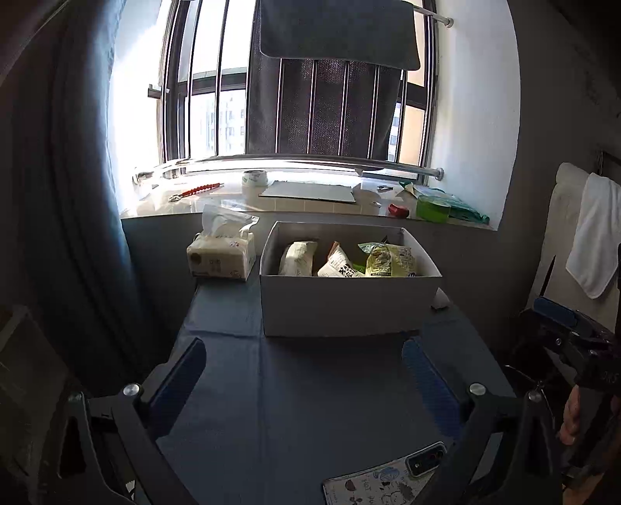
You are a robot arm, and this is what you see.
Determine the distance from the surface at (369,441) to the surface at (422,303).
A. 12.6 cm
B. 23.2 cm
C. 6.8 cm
B. 23.2 cm

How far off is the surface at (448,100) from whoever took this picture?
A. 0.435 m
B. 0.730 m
B. 0.730 m

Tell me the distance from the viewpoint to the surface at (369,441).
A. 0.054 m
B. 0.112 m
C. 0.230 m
C. 0.230 m

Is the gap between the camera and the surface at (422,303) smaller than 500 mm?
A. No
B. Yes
B. Yes

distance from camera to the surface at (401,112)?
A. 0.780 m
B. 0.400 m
A. 0.780 m

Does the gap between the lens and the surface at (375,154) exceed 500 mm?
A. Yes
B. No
A. Yes

